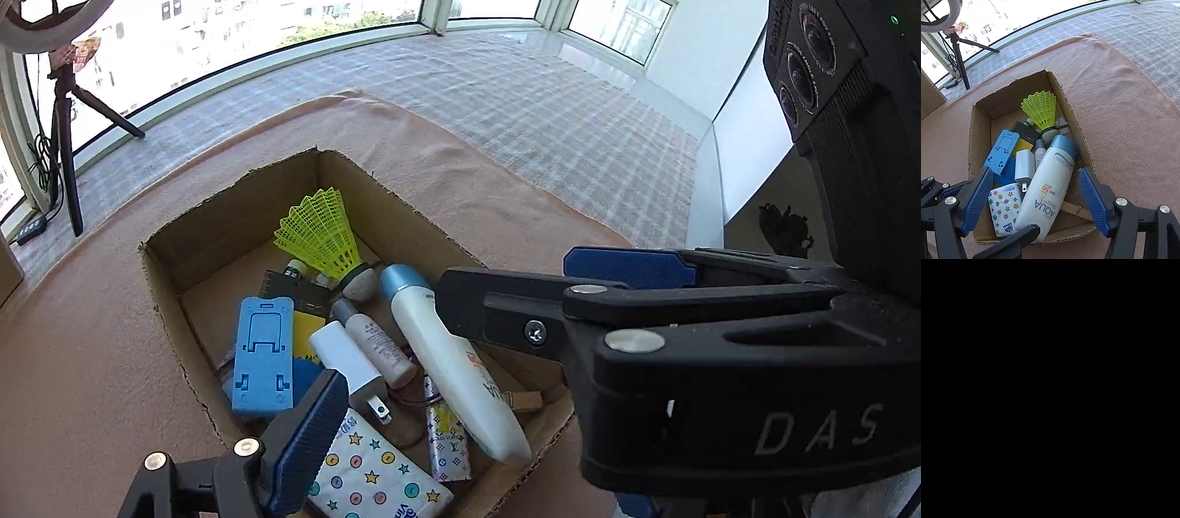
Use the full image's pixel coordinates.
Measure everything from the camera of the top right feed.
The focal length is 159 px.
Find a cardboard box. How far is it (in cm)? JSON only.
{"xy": [979, 129], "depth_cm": 29.5}
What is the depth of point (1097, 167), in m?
0.222
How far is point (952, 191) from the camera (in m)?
0.131
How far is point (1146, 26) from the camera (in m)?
0.351
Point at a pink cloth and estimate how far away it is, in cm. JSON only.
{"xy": [1137, 117], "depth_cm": 23.3}
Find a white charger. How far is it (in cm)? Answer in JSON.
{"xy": [1024, 164], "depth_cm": 22.0}
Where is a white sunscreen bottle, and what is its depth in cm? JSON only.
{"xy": [1050, 186], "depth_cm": 17.1}
